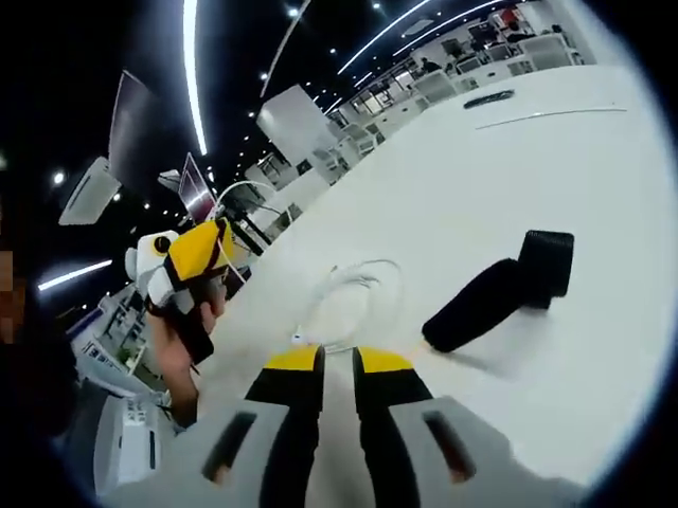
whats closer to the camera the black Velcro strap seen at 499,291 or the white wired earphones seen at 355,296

The black Velcro strap sits closer.

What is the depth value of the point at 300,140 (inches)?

It's roughly 166.0in from the lens.

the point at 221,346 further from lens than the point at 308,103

Nope

